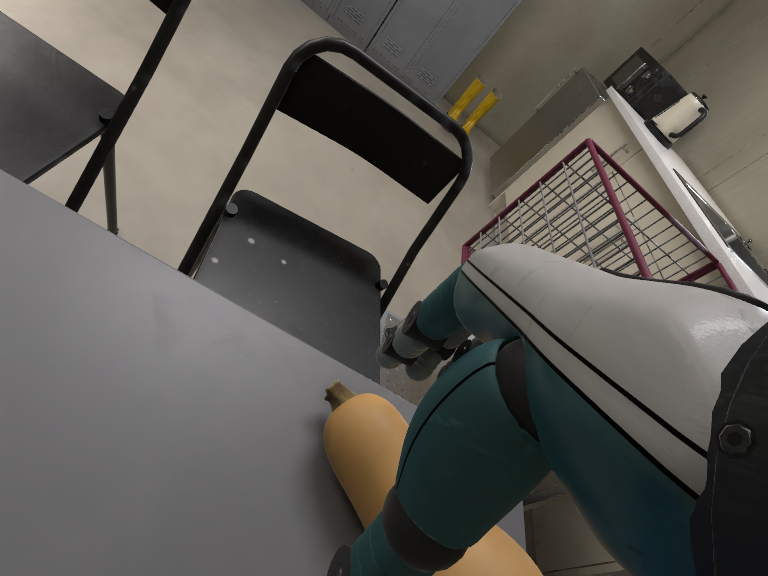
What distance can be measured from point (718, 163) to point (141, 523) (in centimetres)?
276.2

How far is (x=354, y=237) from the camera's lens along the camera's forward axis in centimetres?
175.7

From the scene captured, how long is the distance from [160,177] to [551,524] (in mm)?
1542

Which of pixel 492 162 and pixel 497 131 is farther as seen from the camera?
pixel 497 131

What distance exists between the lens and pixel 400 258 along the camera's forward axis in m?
1.870

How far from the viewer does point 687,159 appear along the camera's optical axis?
2.367 meters

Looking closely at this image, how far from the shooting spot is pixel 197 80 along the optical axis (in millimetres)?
1706

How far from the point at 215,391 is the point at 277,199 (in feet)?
4.499

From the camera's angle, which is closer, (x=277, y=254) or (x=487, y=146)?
(x=277, y=254)

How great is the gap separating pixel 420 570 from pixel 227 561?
0.728ft

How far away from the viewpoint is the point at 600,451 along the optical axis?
6.0cm

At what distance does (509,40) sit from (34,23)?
112.36 inches

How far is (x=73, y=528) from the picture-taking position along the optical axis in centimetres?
23.4

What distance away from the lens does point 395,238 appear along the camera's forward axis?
193.3cm

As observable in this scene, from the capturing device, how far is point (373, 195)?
6.630 feet

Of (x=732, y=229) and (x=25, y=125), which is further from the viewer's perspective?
(x=732, y=229)

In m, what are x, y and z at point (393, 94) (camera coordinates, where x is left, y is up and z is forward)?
(-0.063, 1.284, 2.864)

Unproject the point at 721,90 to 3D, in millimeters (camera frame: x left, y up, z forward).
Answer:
(-1908, 1116, 2440)

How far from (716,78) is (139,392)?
333.9cm

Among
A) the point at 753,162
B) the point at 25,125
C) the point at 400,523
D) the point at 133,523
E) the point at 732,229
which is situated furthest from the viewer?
the point at 753,162

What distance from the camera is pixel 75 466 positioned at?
249 millimetres

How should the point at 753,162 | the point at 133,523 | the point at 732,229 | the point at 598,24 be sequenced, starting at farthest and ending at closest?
the point at 598,24 > the point at 753,162 > the point at 732,229 > the point at 133,523

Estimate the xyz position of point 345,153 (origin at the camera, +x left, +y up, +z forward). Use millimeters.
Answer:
(185, 647, 2078)
